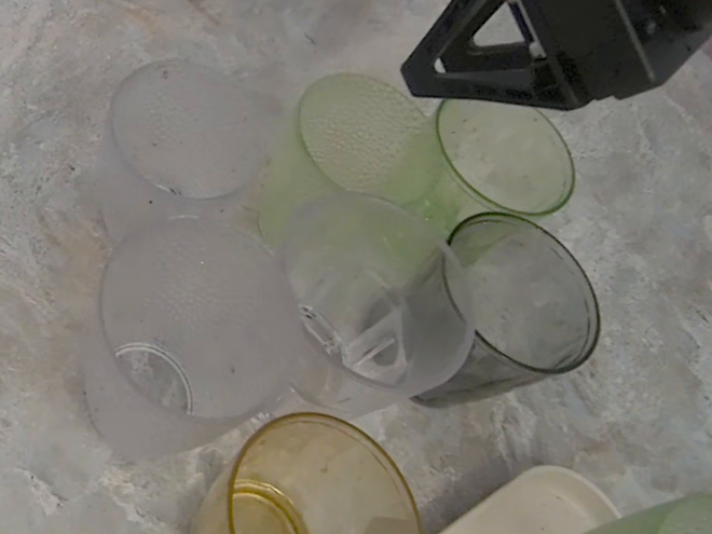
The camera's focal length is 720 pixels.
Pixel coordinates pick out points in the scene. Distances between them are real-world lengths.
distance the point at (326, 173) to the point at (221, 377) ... 12.9 centimeters
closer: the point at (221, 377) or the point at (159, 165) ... the point at (221, 377)
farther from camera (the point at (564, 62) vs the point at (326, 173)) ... the point at (326, 173)
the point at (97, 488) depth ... 31.0 centimeters
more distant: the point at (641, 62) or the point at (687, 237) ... the point at (687, 237)
